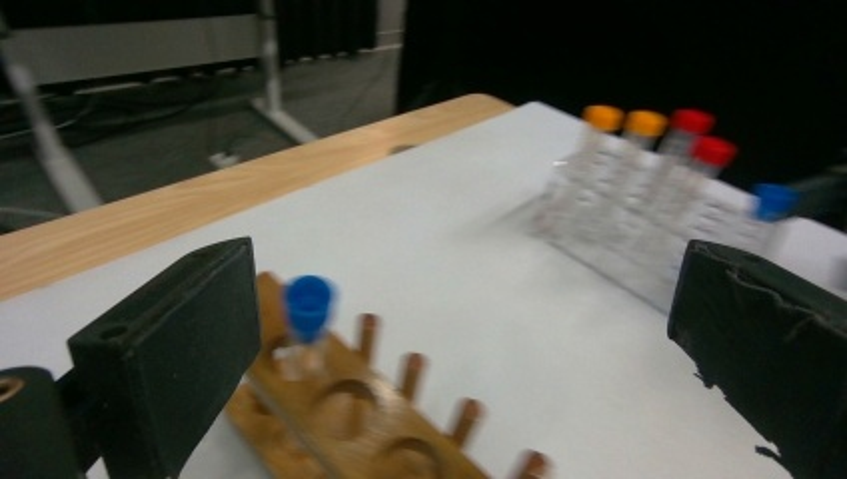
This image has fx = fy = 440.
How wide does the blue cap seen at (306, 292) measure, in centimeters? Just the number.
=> 1.2
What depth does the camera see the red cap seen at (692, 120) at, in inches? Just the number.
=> 12.3
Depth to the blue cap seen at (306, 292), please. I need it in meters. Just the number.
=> 0.139
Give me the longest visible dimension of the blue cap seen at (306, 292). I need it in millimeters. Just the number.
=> 22
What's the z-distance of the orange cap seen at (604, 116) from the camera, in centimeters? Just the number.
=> 30.9
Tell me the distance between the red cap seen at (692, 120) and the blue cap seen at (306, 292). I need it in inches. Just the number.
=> 12.1
